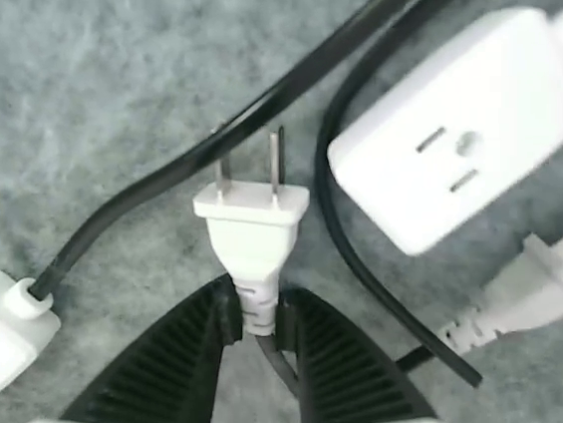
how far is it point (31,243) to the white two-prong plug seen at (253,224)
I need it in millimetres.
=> around 77 mm
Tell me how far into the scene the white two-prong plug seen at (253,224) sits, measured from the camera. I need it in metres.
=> around 0.101 m
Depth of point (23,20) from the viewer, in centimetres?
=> around 10.8 cm
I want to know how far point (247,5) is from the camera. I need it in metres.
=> around 0.103 m
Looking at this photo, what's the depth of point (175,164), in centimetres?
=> around 11.8 cm
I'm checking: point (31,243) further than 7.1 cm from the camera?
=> yes
